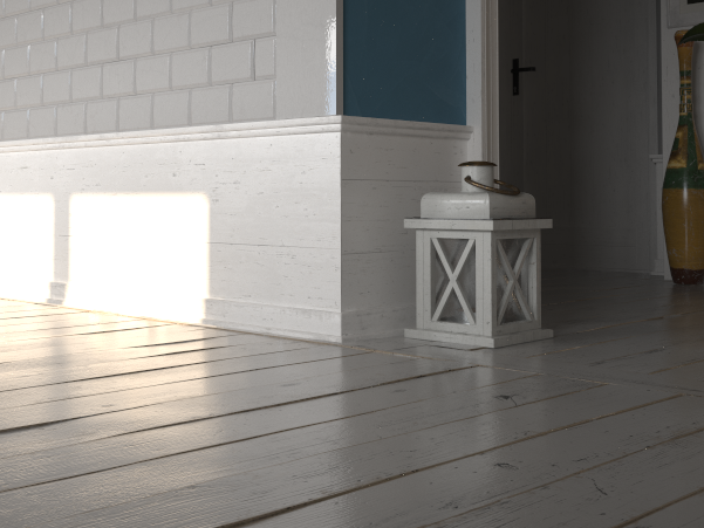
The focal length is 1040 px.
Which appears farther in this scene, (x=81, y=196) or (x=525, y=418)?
(x=81, y=196)

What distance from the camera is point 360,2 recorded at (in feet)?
9.06

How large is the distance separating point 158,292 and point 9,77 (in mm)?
1192

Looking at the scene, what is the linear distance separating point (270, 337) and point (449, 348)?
505mm

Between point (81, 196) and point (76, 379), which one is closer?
point (76, 379)

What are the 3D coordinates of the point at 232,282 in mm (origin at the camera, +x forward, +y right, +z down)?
(3043, -351, 54)

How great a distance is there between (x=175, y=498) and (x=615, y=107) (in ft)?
15.1

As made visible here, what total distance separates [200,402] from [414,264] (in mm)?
1156

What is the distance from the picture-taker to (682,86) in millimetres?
4606

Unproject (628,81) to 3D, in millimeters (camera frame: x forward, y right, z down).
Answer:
(5426, 1442, -956)

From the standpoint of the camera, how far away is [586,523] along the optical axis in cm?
125

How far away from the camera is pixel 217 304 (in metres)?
3.07

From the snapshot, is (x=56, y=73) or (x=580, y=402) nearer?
(x=580, y=402)

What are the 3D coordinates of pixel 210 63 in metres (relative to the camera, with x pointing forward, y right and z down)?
(3.04, -0.42, -0.60)

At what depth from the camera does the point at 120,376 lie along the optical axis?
7.28 ft

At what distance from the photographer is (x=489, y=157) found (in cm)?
317

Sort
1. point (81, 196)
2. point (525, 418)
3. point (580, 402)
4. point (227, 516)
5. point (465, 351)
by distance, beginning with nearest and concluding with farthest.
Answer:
1. point (227, 516)
2. point (525, 418)
3. point (580, 402)
4. point (465, 351)
5. point (81, 196)

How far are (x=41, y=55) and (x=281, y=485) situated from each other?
2.72 metres

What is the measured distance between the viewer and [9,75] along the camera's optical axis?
383 centimetres

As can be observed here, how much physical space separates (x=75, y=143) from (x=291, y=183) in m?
1.08

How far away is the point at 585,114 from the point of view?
18.4ft

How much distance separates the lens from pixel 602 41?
217 inches

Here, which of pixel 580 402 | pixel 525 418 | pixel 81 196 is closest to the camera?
pixel 525 418
